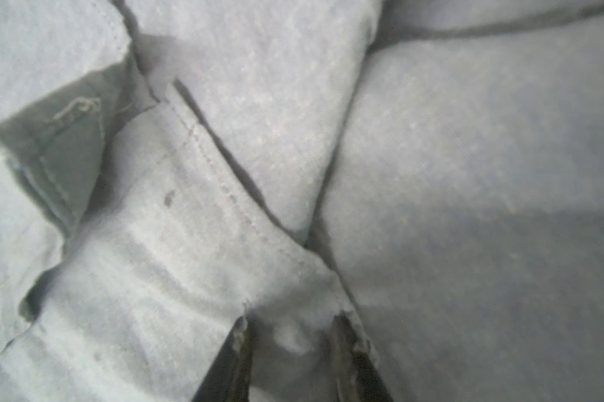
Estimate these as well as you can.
Ignoring sideways offset, the plain light grey cloth shirt located at (182, 161) is ahead of the fingertips along the approach axis by 1 inch.
The separation between the fingertips and the grey fabric located at (509, 229) measures 3 inches.
The plain light grey cloth shirt located at (182, 161) is positioned to the gripper's left.
